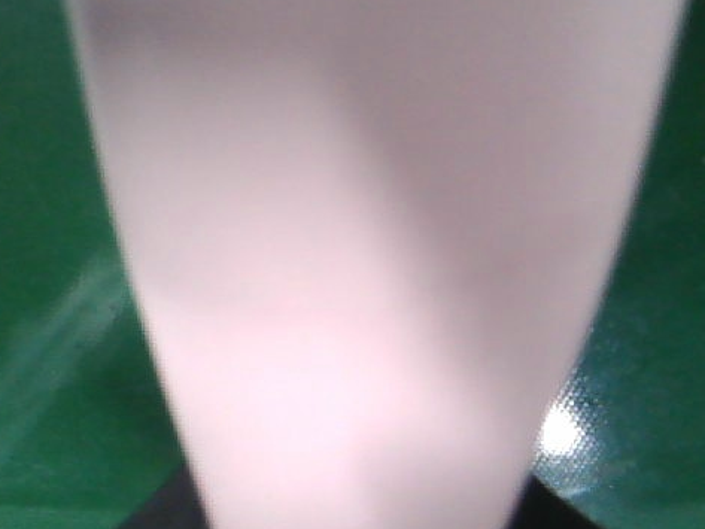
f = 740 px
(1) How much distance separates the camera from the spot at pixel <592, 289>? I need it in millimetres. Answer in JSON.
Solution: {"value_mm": 133}
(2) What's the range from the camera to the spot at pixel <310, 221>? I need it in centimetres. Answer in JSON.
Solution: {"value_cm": 7.1}
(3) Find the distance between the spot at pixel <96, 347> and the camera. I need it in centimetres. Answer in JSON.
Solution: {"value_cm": 13.9}
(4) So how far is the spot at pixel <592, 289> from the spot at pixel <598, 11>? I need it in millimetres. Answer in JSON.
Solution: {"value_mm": 58}
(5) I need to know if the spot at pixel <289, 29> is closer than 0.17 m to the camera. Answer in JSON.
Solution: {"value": true}
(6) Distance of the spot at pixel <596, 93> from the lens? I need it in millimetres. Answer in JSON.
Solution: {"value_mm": 107}
